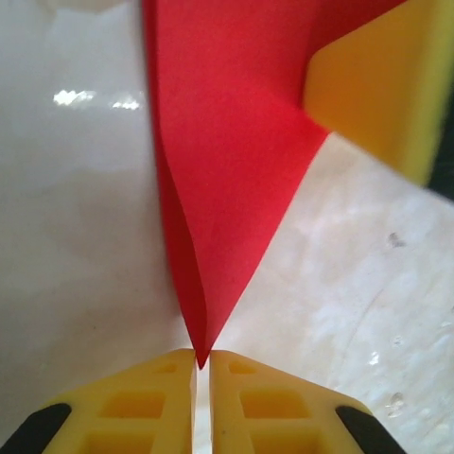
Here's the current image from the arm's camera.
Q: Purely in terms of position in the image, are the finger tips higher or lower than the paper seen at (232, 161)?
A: lower
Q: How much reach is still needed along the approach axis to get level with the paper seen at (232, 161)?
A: approximately 1.7 cm
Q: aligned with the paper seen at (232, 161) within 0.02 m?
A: nope
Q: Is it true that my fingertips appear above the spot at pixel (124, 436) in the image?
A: yep
